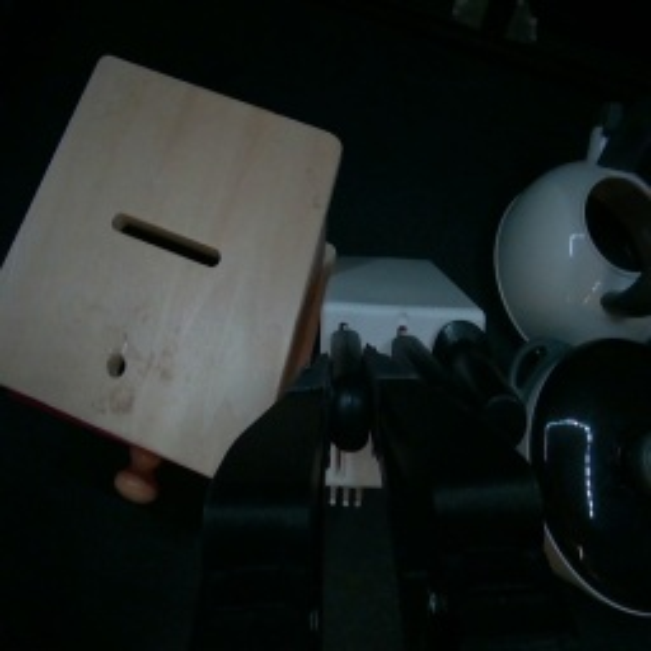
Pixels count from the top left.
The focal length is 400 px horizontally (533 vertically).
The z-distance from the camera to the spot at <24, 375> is 18.9 centimeters.
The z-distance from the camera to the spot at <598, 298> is 25.9 centimeters.
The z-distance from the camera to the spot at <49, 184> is 21.6 centimeters.
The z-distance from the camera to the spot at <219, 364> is 19.1 centimeters.
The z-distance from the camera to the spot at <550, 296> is 27.5 centimeters.
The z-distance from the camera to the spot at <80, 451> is 30.5 centimeters.
